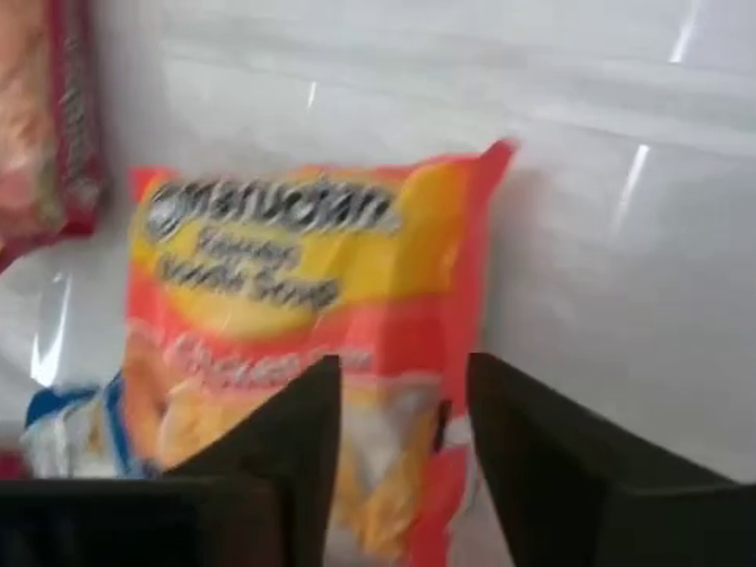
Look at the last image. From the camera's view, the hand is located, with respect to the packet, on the right.
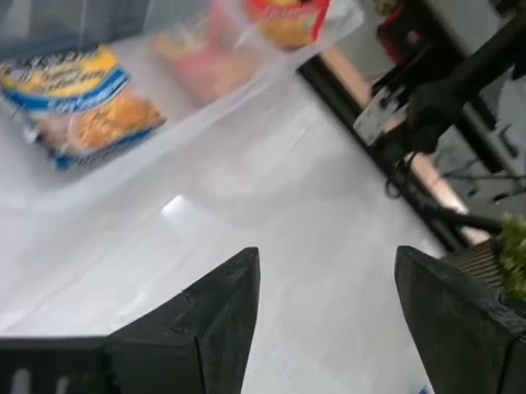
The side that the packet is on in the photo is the left.
